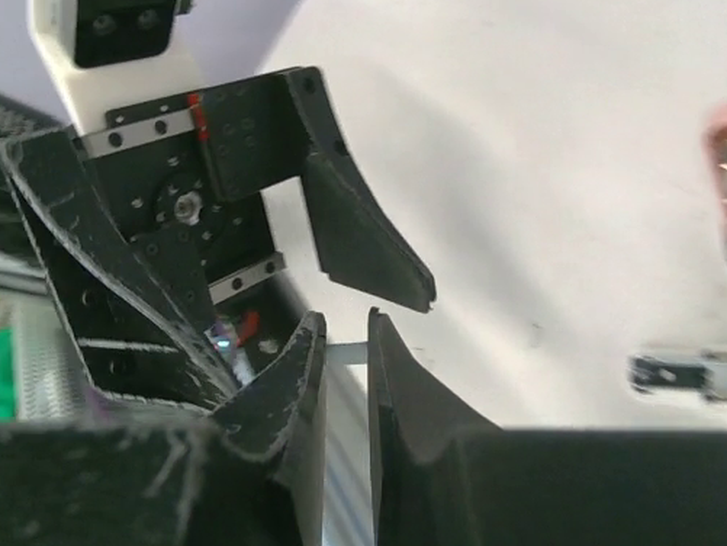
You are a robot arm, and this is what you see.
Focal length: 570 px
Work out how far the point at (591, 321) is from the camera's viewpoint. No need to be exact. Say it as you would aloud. Three hundred twenty-one millimetres
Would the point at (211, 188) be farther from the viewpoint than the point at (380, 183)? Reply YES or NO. NO
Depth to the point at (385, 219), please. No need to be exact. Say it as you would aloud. Two hundred forty-four millimetres
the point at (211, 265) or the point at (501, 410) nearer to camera The point at (211, 265)
